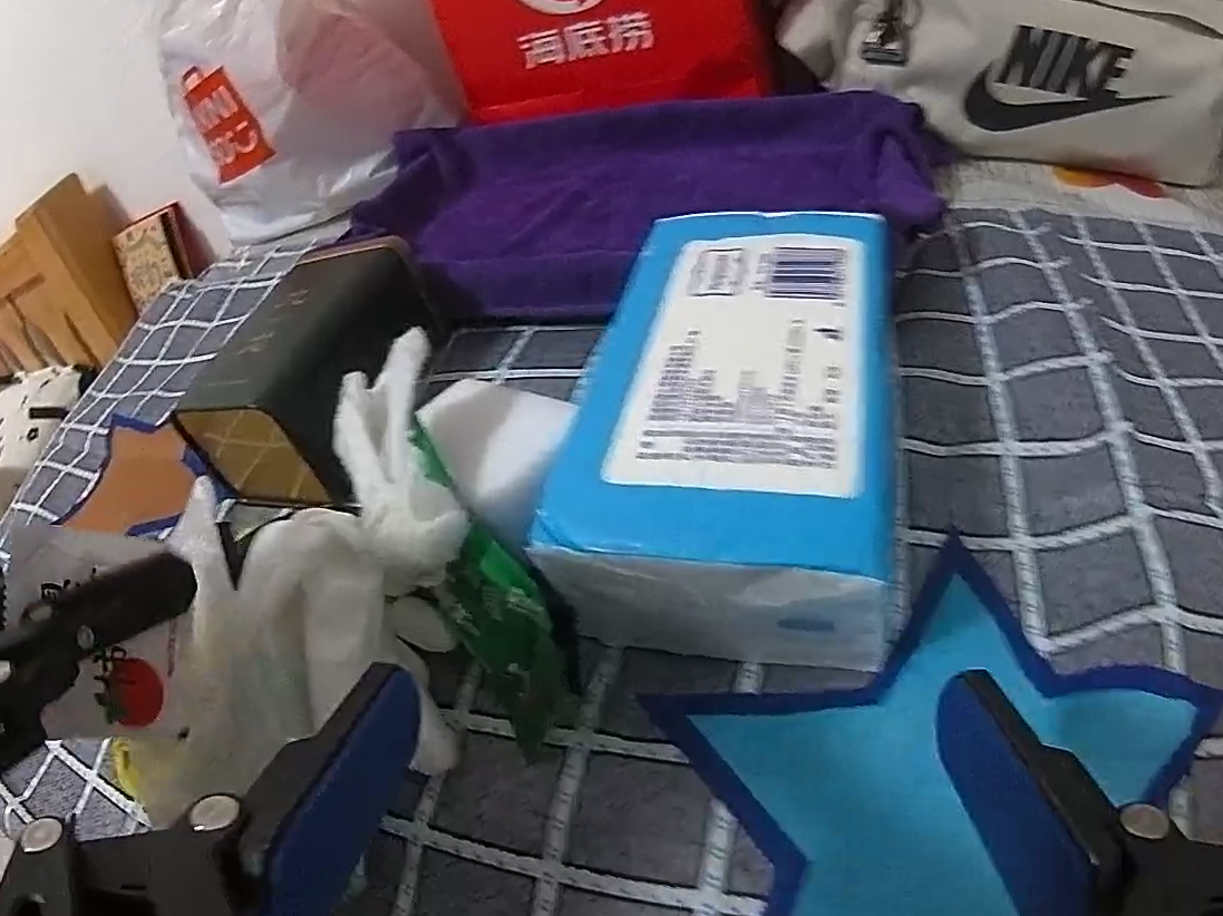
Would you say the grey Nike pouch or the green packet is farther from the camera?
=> grey Nike pouch
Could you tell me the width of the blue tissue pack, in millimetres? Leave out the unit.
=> 87
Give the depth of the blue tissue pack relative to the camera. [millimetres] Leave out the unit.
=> 165
